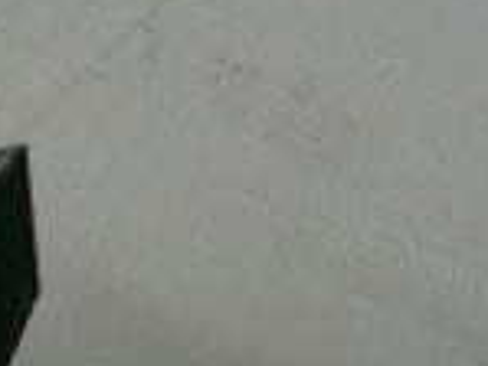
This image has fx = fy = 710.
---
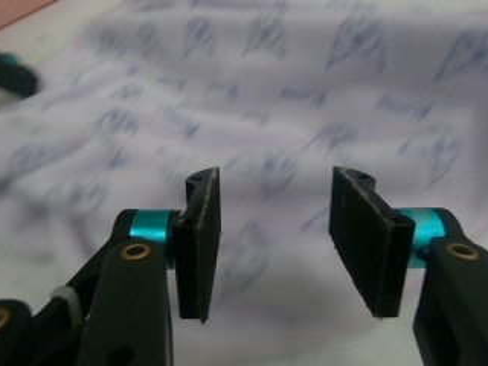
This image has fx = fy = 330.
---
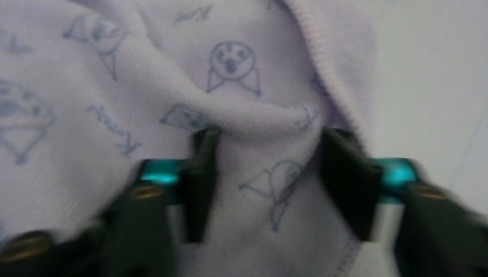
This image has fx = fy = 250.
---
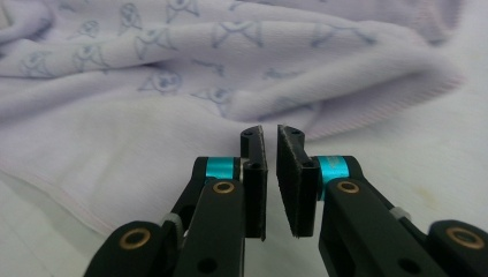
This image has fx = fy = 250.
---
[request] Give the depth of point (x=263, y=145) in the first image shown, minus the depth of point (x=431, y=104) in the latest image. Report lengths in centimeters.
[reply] 4.8 cm.
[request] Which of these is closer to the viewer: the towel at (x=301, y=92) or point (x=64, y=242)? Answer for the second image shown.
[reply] Point (x=64, y=242).
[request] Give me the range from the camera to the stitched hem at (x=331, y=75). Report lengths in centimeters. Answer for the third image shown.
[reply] About 12.4 cm.
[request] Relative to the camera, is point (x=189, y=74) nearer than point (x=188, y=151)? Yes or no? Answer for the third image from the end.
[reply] No.
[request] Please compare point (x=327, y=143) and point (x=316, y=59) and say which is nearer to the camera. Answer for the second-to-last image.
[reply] Point (x=327, y=143).
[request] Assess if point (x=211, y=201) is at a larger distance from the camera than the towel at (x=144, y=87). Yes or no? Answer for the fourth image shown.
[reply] No.
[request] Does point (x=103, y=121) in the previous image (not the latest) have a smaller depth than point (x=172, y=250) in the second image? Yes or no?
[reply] No.
